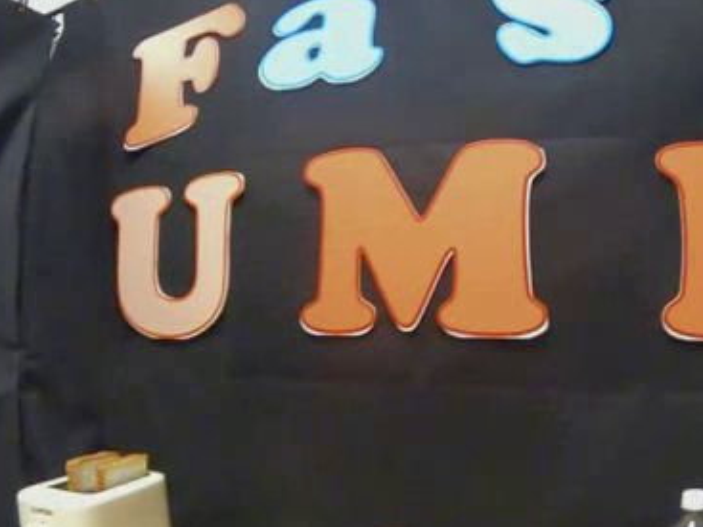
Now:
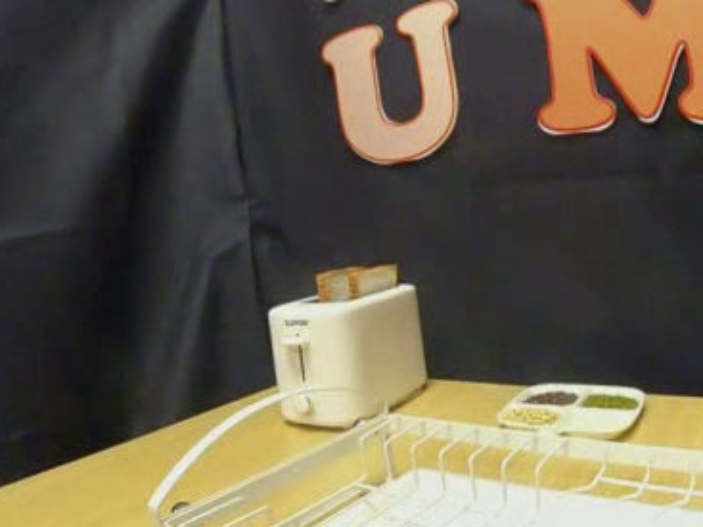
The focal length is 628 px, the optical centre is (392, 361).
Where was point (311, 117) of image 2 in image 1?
[92, 273]
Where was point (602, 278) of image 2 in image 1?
[342, 475]
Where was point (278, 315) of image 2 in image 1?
[26, 499]
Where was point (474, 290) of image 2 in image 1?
[225, 478]
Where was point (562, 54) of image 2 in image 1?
[333, 251]
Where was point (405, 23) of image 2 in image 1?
[192, 192]
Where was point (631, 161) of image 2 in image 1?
[386, 367]
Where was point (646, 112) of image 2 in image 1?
[405, 320]
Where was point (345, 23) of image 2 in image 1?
[138, 179]
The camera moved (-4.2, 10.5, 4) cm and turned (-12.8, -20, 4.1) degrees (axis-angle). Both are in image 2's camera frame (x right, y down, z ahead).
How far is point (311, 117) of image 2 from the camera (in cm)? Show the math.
Same point in image 1: (92, 273)
Lens distortion: too large to triangulate
Depth: about 101.6 cm
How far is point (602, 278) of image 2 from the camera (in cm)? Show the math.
Same point in image 1: (342, 475)
Lens distortion: too large to triangulate
Depth: about 77.8 cm
